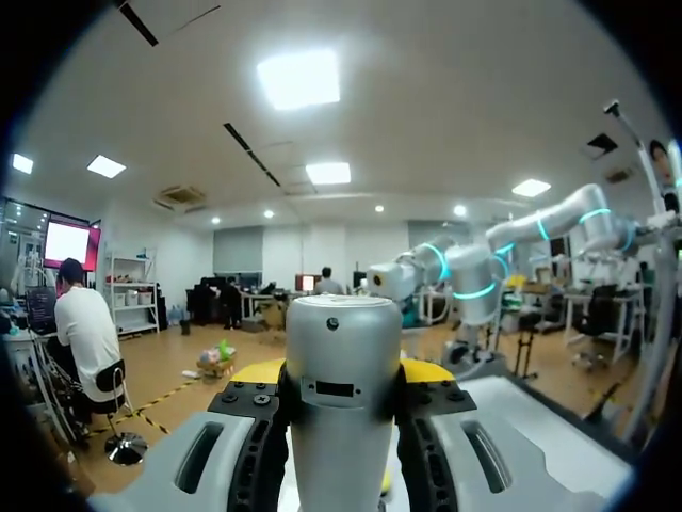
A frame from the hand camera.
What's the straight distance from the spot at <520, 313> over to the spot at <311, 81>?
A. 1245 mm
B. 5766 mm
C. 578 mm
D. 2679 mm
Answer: D. 2679 mm
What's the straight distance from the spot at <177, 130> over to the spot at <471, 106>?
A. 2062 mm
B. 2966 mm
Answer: B. 2966 mm
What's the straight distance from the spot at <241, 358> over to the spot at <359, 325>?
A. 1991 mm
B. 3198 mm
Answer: B. 3198 mm
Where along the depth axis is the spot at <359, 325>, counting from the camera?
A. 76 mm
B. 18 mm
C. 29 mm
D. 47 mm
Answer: A. 76 mm
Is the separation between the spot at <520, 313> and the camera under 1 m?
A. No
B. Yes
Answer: A. No
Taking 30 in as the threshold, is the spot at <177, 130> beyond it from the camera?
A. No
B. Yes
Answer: B. Yes
